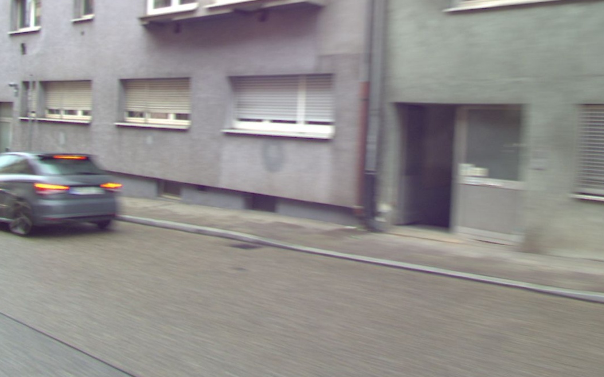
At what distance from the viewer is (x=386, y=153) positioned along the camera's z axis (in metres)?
9.78

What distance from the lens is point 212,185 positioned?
41.5 feet

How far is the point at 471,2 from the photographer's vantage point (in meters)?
8.85

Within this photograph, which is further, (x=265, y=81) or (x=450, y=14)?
(x=265, y=81)

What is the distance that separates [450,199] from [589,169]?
4.60 m

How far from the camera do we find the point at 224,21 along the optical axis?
12.3 m

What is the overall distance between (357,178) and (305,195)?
4.04ft

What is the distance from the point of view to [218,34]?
1241cm

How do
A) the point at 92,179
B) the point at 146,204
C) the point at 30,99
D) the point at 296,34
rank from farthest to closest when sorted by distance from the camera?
the point at 30,99 > the point at 296,34 > the point at 146,204 > the point at 92,179

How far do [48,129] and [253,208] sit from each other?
839 centimetres

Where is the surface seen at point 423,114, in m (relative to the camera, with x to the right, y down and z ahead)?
(2.22, -1.33, 10.50)

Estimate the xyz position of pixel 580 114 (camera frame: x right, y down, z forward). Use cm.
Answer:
(375, -98, 780)

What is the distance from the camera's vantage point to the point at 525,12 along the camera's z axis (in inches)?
319

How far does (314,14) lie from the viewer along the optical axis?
10.6 metres

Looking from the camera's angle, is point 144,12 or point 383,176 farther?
point 144,12

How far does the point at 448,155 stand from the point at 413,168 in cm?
215

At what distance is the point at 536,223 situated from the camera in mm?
8191

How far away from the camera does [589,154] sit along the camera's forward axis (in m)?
7.83

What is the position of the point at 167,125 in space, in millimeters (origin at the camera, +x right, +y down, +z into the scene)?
(-3325, -1529, 13987)

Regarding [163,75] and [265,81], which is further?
[163,75]

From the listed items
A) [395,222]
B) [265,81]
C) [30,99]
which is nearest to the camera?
[395,222]

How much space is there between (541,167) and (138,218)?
6.09 m

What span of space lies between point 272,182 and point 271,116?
1.38 metres
